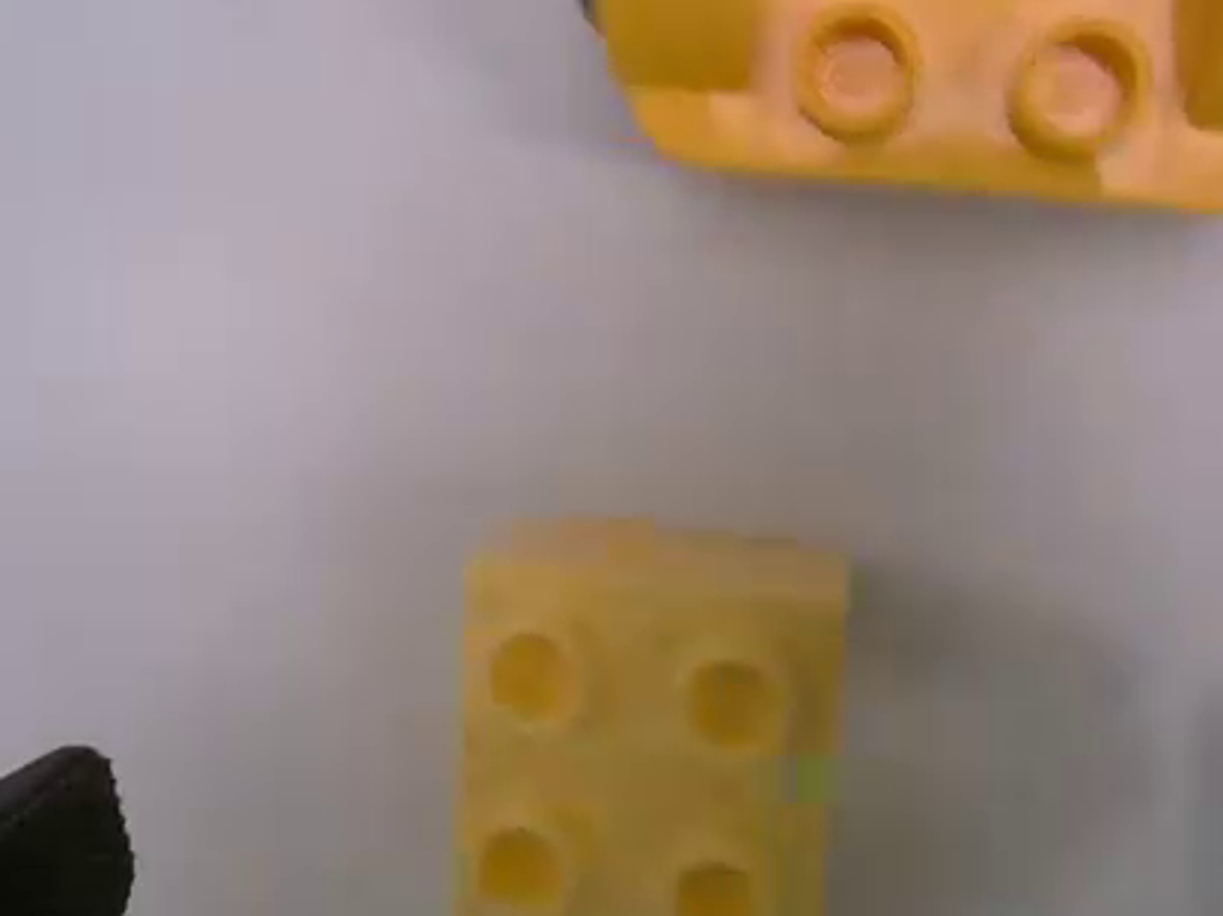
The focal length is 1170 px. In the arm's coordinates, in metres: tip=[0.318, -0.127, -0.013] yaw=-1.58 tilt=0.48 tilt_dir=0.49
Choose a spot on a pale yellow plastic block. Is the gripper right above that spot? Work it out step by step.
Pale yellow plastic block: at (650, 673)
Going straight down, the gripper lands at: (686, 807)
Error right in the image ≈ -0.002 m
Error up in the image ≈ 0.011 m
Image right, in the arm's axes = (cos(yaw), sin(yaw)) = (cos(-1.58), sin(-1.58)) = (-0.009, -1.000)
Image up, in the arm's axes = (-sin(yaw), cos(yaw)) = (1.000, -0.009)
Move = error right × image right + error up × image up = -0.002 × (-0.009, -1.000) + 0.011 × (1.000, -0.009) = (0.011, 0.002) m
New position = tip + move = (0.318, -0.127) + (0.011, 0.002) = (0.329, -0.125) m
Length of the move = √(0.011² + 0.002²) = 0.011 m
Lined up (within 0.02 m)? 0.011 < 0.02, so yes
